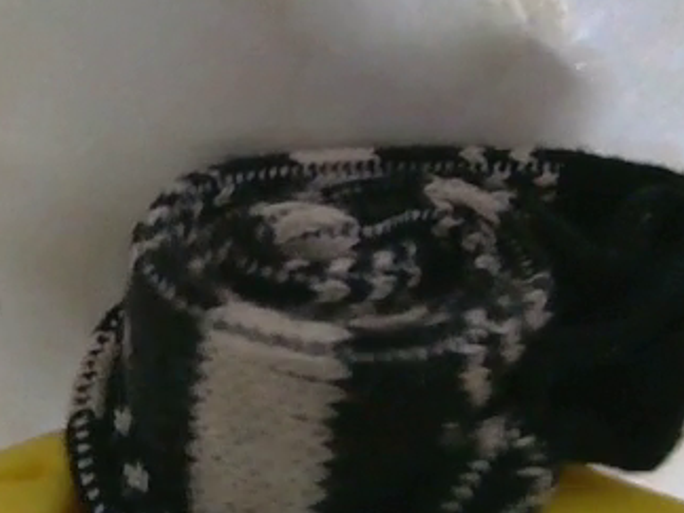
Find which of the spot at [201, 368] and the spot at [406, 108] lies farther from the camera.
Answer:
spot at [406, 108]
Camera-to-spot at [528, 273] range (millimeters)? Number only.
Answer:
76
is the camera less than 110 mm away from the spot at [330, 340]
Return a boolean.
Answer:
true
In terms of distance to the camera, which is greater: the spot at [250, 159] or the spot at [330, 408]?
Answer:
spot at [250, 159]
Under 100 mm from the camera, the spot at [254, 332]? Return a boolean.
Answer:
true
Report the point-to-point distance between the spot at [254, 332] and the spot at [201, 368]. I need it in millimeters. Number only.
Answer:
6
